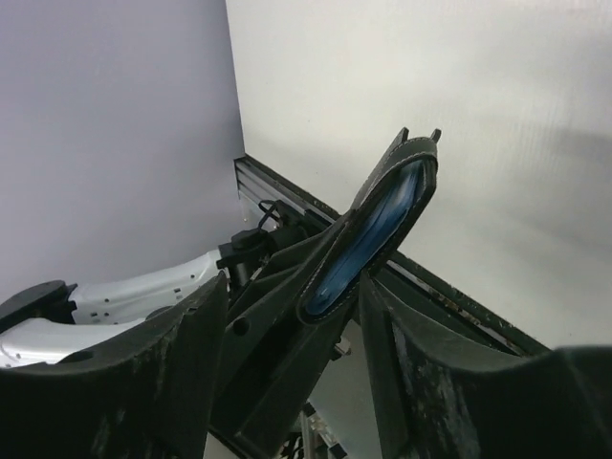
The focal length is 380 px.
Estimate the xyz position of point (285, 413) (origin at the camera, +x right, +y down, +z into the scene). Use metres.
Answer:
(-0.011, 0.089, 0.184)

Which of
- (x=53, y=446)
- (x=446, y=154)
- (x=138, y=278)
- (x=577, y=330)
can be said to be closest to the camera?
(x=53, y=446)

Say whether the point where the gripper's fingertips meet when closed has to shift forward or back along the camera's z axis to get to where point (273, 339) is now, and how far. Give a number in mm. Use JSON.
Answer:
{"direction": "forward", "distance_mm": 39}

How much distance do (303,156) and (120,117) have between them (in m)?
0.352

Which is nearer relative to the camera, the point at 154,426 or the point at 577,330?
the point at 154,426

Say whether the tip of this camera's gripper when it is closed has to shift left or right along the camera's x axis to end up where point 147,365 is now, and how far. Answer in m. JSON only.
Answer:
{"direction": "left", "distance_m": 0.025}

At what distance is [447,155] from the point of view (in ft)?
1.041

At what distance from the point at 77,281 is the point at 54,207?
0.160 metres

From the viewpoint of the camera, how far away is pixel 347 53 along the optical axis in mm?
384

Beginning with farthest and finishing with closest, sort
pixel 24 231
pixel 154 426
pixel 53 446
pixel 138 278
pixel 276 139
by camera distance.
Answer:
1. pixel 24 231
2. pixel 276 139
3. pixel 138 278
4. pixel 154 426
5. pixel 53 446

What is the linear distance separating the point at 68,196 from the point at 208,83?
0.324m

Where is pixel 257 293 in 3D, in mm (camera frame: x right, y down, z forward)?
(-31, 37, 226)

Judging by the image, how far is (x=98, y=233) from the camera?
0.709 metres

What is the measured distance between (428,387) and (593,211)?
0.235 meters

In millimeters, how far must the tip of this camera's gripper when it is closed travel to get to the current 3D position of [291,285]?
38

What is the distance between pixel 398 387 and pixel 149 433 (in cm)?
5.4

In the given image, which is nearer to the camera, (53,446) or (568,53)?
(53,446)

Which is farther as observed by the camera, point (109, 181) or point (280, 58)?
point (109, 181)

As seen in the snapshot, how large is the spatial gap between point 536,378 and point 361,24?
0.381 m

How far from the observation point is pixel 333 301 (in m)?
0.165

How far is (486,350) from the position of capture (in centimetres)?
7.3

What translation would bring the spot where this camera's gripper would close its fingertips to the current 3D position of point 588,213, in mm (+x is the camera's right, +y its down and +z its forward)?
(184, -31, 86)

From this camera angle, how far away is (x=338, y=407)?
2.385ft

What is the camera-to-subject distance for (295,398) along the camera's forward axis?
186 mm

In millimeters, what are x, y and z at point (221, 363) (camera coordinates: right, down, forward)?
(-43, 65, 185)

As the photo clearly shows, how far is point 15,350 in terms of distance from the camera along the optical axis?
1.230ft

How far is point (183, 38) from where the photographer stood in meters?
0.648
